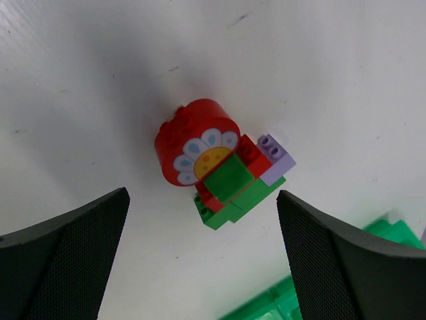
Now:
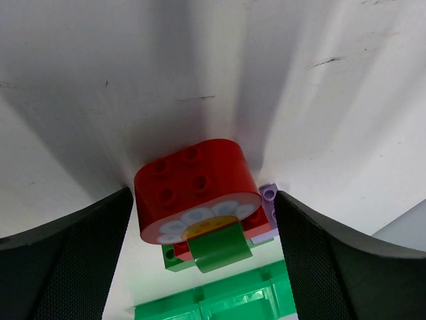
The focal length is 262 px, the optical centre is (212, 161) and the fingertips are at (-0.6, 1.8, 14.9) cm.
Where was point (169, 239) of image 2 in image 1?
[187, 179]
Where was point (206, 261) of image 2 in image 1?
[225, 196]
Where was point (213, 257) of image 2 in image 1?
[228, 191]
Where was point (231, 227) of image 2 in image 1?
[228, 159]
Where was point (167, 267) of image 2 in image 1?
[206, 222]
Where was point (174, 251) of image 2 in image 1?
[202, 202]
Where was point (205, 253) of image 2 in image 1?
[221, 189]
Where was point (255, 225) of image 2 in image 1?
[253, 159]
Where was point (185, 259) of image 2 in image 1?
[215, 209]
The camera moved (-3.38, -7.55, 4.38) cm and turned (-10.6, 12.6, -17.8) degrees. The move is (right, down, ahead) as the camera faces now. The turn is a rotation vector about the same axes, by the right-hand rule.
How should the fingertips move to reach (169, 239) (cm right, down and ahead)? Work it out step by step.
In image 1: (187, 179)
Lens distortion: small
Without the rotation = (187, 179) rotated by (10.6, -12.6, 17.8) degrees = (130, 112)
Parallax in y = 112 - 239 = -127 px
Pixels from centre = 112 - 161 = -49 px
Depth = (focal length * move down - pixels from centre * move ahead) / parallax = (262 * (-7.55) - (-49) * 4.38) / (-127) = (-1978.1 - (-214.62)) / (-127) = -1763.48 / (-127) = 13.9 cm
Right of the camera = (x - centre x) * depth / focal length = (169 - 212) * 13.9 / 262 = -2.3 cm
Down from the camera = (y - centre y) * depth / focal length = (239 - 161) * 13.9 / 262 = 4.1 cm
From the fingertips = (right, down, depth) - fingertips = (-2.3, 4.1, 13.9) - (-0.6, 1.8, 14.9) = (-1.7, 2.3, -1.0) cm
Would the fingertips close on that exact spot? maybe
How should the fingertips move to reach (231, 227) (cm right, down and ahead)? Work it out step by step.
In image 1: (228, 159)
Lens distortion: small
Without the rotation = (228, 159) rotated by (10.6, -12.6, 17.8) degrees = (178, 106)
Parallax in y = 106 - 227 = -121 px
Pixels from centre = 106 - 161 = -55 px
Depth = (focal length * move down - pixels from centre * move ahead) / parallax = (262 * (-7.55) - (-55) * 4.38) / (-121) = (-1978.1 - (-240.9)) / (-121) = -1737.2 / (-121) = 14.4 cm
Right of the camera = (x - centre x) * depth / focal length = (231 - 212) * 14.4 / 262 = 1.0 cm
Down from the camera = (y - centre y) * depth / focal length = (227 - 161) * 14.4 / 262 = 3.6 cm
From the fingertips = (right, down, depth) - fingertips = (1.0, 3.6, 14.4) - (-0.6, 1.8, 14.9) = (1.6, 1.8, -0.5) cm
Would the fingertips close on that exact spot? yes
